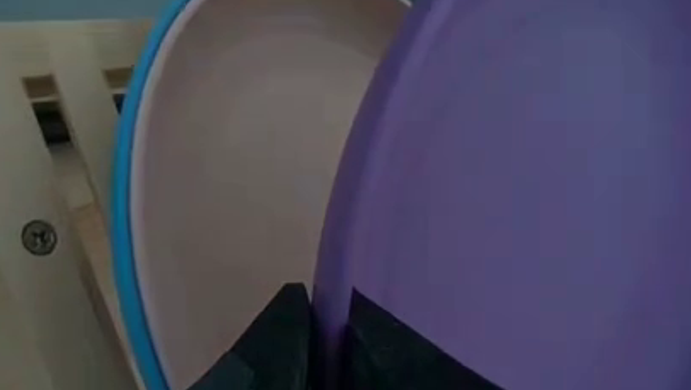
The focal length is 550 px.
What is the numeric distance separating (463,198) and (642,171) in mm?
67

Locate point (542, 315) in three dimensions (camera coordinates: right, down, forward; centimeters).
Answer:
(5.1, 3.2, 15.2)

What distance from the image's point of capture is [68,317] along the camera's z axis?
12.5cm

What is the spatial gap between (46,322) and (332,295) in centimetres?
7.7

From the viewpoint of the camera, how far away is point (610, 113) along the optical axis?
0.493 ft

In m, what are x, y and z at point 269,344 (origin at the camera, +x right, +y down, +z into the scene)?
(-0.011, 0.021, 0.075)

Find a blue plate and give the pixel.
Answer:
(125,193)

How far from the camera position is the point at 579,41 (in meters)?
0.137

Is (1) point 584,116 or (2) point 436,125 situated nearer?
(2) point 436,125

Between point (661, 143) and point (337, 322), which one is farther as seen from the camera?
point (661, 143)

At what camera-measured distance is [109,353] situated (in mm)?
130

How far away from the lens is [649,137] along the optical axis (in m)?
0.162

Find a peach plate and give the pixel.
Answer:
(242, 159)

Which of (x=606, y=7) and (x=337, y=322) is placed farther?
(x=606, y=7)

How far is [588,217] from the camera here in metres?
0.155

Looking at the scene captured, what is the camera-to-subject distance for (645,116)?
15.9 centimetres

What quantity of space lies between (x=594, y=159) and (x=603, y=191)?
0.011m

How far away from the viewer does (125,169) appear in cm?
11.0

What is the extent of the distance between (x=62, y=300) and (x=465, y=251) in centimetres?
9.7
